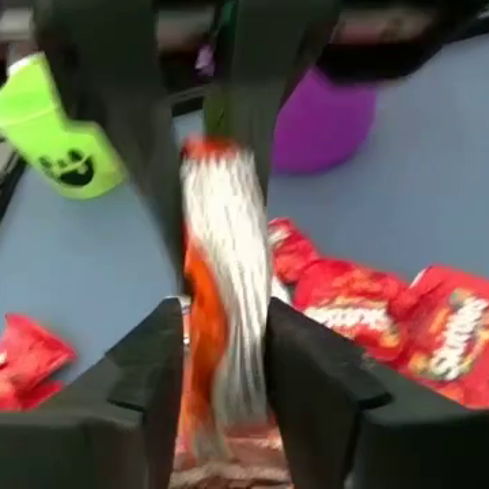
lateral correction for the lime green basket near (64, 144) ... left
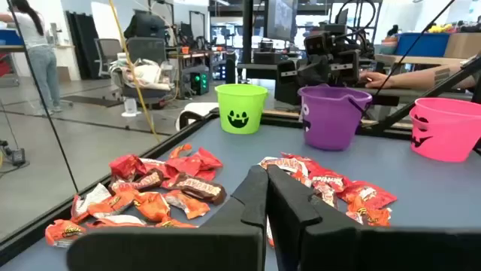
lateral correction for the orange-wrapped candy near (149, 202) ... left
